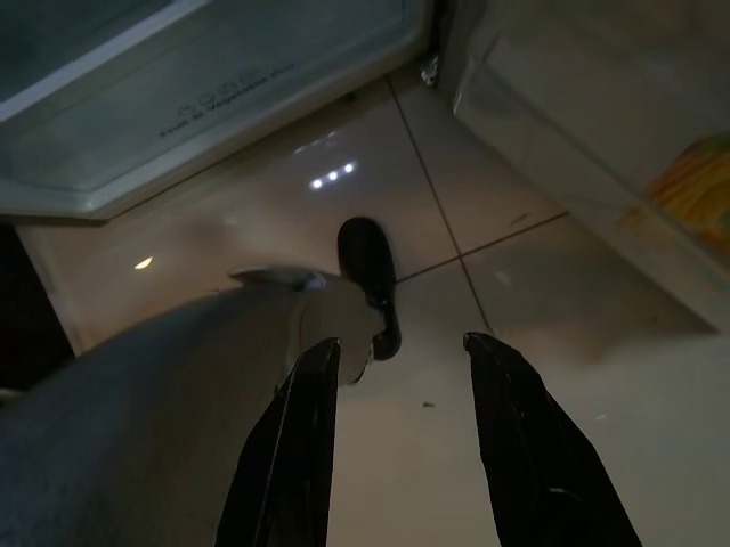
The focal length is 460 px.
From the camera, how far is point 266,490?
0.231ft

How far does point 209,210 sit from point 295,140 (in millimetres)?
154

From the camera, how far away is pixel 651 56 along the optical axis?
232 mm

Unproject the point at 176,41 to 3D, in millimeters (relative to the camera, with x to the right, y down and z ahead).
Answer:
(-145, -174, 353)

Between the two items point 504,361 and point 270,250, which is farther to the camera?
point 270,250

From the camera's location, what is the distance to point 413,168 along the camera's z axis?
614mm

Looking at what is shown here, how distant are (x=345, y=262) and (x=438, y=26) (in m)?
0.306

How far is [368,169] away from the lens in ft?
2.027

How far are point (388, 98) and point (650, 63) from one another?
40.8 cm

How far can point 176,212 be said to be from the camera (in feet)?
2.112

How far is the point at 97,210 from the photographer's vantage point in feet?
1.927

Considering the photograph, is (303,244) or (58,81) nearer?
(58,81)

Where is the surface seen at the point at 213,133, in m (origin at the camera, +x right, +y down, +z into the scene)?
(-0.183, -0.163, 0.558)

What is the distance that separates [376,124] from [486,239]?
21.0 cm

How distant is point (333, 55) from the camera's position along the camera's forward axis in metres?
0.515

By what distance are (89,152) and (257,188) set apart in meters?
0.203

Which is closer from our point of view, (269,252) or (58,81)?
(58,81)

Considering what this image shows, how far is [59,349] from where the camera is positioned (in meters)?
0.680

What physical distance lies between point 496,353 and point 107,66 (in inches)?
14.48

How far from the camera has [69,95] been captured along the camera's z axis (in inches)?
14.20

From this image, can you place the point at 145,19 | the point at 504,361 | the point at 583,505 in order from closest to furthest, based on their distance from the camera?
the point at 583,505, the point at 504,361, the point at 145,19

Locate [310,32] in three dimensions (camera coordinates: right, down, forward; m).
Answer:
(-0.054, -0.233, 0.455)

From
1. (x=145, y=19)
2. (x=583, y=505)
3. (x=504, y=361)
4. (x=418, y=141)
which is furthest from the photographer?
(x=418, y=141)
